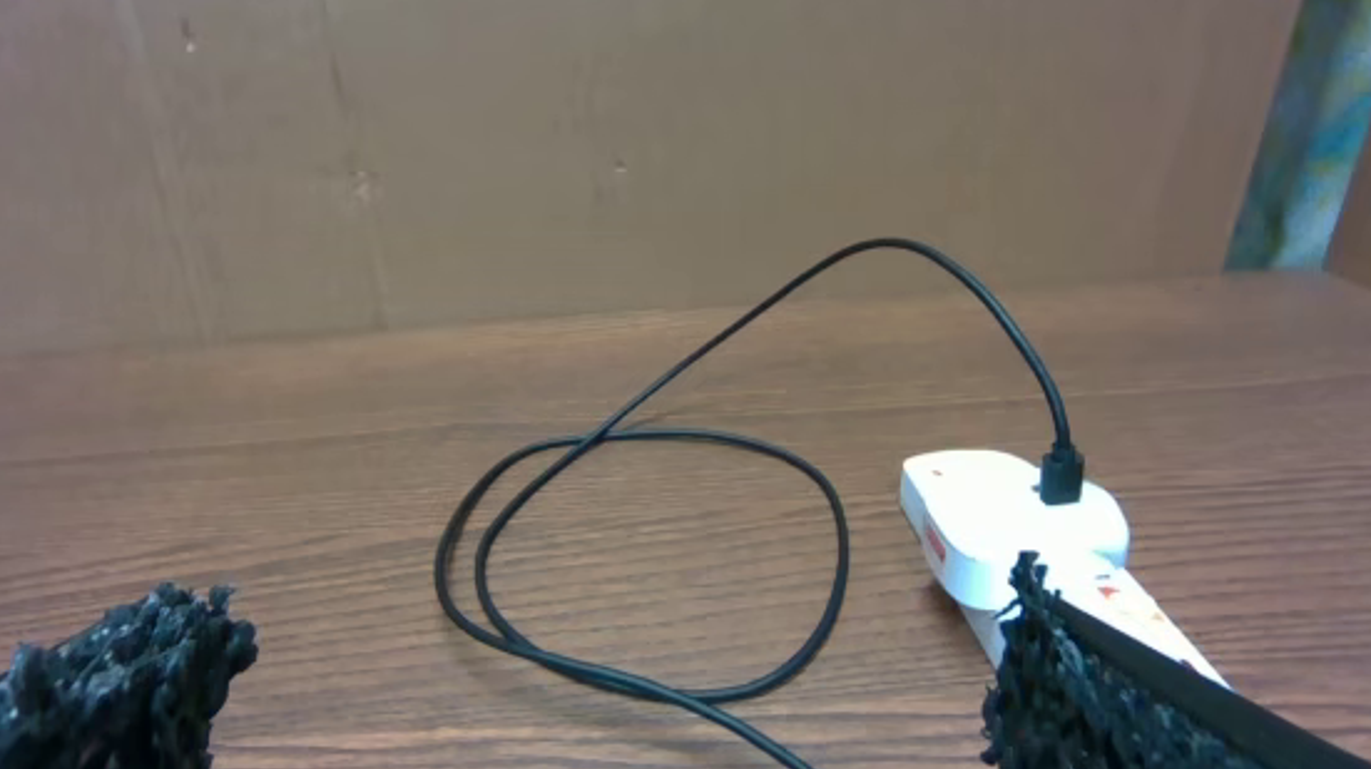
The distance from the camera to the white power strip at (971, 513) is 31.2 cm.
